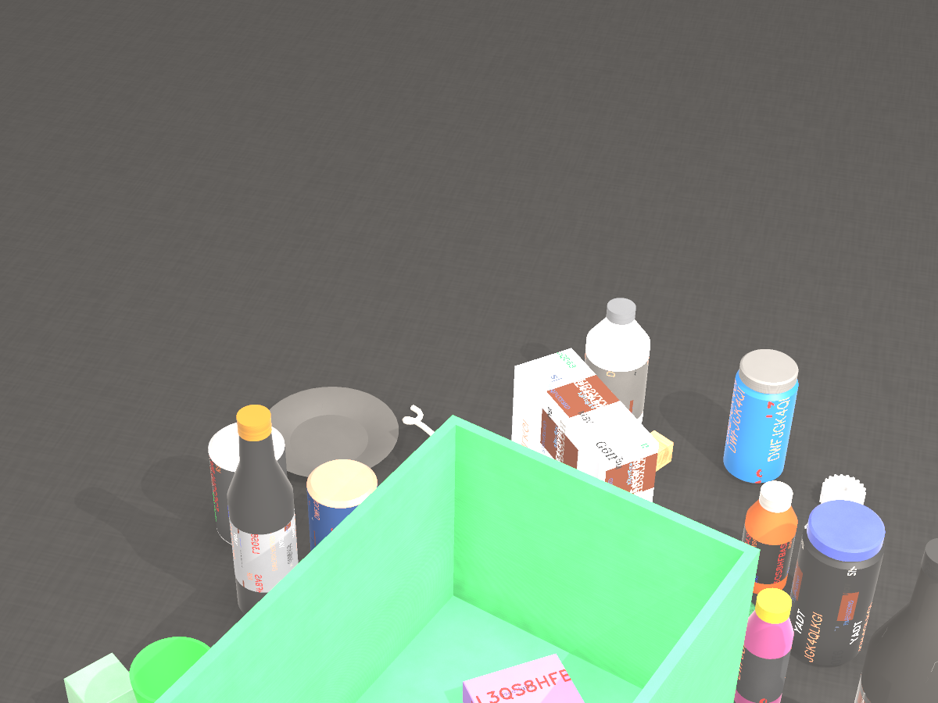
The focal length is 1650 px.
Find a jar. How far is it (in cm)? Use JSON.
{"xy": [760, 415], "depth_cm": 165.9}
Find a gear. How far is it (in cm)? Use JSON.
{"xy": [843, 490], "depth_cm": 169.3}
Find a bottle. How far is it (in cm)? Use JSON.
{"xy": [621, 355], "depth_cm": 171.4}
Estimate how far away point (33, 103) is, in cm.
232.2
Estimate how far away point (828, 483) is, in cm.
169.3
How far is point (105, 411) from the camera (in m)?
1.798
